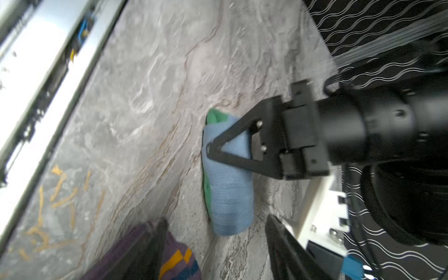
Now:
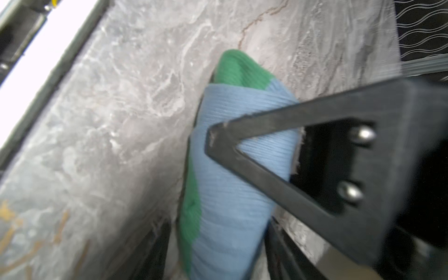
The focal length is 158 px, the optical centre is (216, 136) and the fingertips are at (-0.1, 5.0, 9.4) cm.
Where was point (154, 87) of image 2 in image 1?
[133, 96]
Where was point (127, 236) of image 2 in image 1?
[128, 188]
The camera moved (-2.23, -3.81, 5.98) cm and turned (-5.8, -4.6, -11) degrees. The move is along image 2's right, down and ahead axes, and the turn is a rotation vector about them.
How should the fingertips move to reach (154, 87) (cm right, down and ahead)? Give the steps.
Same point in image 1: (133, 96)
Lens distortion: small
Without the rotation = (133, 96) rotated by (5.8, 4.6, 11) degrees = (156, 66)
Disparity in y = 66 − 87 = -21 px
Pixels from centre = 66 − 136 = -70 px
Depth = (focal length × move down − pixels from centre × move ahead) / disparity = (158 × (-3.81) − (-70) × 5.98) / (-21) = (-601.98 − (-418.6)) / (-21) = -183.38 / (-21) = 8.7 cm
Right of the camera ≈ -3.4 cm
Down from the camera ≈ -2.5 cm
From the fingertips = (right, down, depth) − fingertips = (-3.4, -2.5, 8.7) − (-0.1, 5.0, 9.4) = (-3.3, -7.5, -0.7) cm
Would closing now pinch that exact spot? no
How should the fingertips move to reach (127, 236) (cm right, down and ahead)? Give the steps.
Same point in image 1: (128, 188)
Lens distortion: small
Without the rotation = (128, 188) rotated by (5.8, 4.6, 11) degrees = (139, 154)
Disparity in y = 154 − 236 = -82 px
Pixels from centre = 154 − 136 = 18 px
Depth = (focal length × move down − pixels from centre × move ahead) / disparity = (158 × (-3.81) − 18 × 5.98) / (-82) = (-601.98 − 107.64) / (-82) = -709.62 / (-82) = 8.7 cm
Right of the camera ≈ -4.9 cm
Down from the camera ≈ 5.2 cm
From the fingertips = (right, down, depth) − fingertips = (-4.9, 5.2, 8.7) − (-0.1, 5.0, 9.4) = (-4.8, 0.2, -0.7) cm
Would closing now pinch that exact spot? maybe
